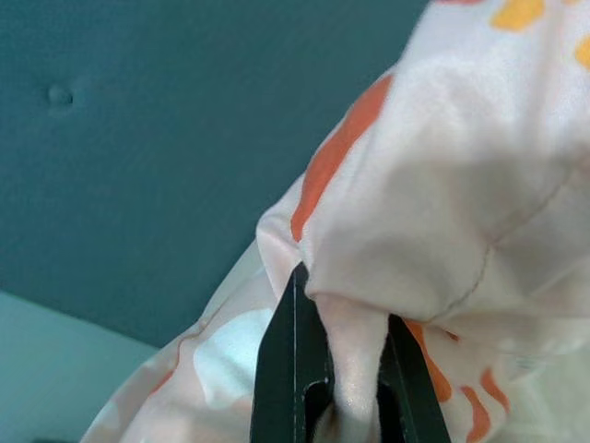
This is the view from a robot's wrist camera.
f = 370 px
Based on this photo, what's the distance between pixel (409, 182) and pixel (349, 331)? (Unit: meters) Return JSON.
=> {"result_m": 0.030}
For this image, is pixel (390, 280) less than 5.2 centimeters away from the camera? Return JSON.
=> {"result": false}
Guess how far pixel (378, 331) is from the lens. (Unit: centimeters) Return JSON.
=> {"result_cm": 6.9}
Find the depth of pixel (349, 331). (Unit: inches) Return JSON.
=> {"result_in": 2.7}
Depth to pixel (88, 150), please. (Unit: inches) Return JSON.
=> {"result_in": 17.1}
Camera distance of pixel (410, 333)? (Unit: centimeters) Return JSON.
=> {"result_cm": 7.2}
